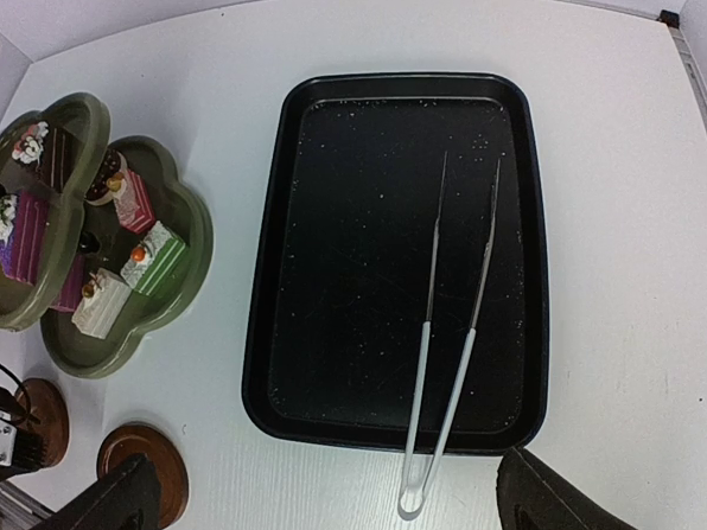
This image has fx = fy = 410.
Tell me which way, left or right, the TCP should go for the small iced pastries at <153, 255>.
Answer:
Hmm, left.
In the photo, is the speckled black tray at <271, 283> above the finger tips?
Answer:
Yes.
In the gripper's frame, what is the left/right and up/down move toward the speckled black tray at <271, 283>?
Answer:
Move 4.9 cm left and 7.7 cm down.
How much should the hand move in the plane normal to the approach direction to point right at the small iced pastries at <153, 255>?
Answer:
Move 15.9 cm left and 5.3 cm down.
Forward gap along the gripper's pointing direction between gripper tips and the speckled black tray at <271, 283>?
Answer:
Looks like 25.2 cm.
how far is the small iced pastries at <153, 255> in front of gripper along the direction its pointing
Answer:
Around 26.2 cm to go.
